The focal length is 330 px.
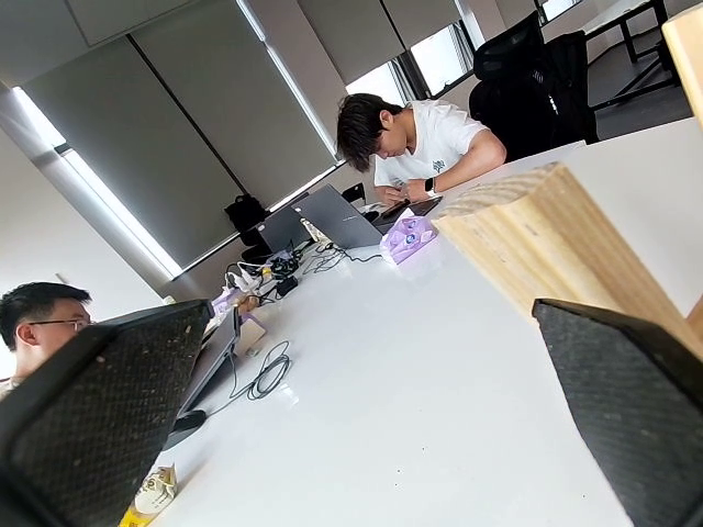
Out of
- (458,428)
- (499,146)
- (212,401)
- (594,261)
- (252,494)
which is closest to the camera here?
(594,261)

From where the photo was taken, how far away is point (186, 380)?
0.265 ft

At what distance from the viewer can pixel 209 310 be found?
90 mm

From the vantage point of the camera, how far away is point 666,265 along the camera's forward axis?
1.122 ft

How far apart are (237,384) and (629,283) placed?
72.9 centimetres

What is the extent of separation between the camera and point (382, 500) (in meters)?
0.30

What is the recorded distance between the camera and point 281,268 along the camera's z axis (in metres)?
1.27

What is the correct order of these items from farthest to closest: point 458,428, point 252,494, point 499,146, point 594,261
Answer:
1. point 499,146
2. point 252,494
3. point 458,428
4. point 594,261

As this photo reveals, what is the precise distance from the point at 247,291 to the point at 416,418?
110.6cm

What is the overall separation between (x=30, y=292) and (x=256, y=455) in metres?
0.81

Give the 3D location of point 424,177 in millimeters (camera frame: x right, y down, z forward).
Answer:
(225, -399, 1226)

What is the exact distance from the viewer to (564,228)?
84 mm

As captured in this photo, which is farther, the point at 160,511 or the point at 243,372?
the point at 243,372

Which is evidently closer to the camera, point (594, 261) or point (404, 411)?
point (594, 261)

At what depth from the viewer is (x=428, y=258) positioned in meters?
0.69

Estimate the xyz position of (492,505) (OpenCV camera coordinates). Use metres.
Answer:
(0.096, 0.164, 0.248)

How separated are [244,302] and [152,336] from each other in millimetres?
1178

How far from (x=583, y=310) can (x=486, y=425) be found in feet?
0.84

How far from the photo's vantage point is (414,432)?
1.126 feet

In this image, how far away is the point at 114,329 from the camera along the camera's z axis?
6.1 centimetres

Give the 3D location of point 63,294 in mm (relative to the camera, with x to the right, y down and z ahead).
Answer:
(-790, 25, 876)

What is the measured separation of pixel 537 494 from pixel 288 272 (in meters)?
1.14

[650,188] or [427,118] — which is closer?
[650,188]
